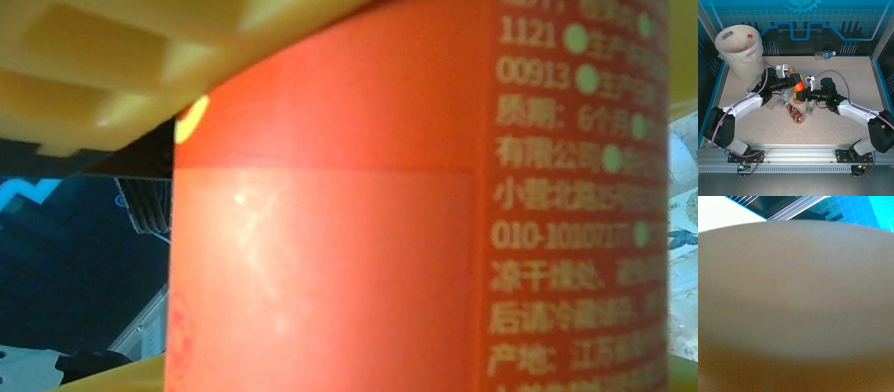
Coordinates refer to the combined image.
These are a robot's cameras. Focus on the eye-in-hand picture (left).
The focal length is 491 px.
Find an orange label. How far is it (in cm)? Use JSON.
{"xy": [406, 244], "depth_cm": 4.2}
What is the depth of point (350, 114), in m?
0.042
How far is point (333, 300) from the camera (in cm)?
4.3
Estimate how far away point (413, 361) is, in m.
0.042
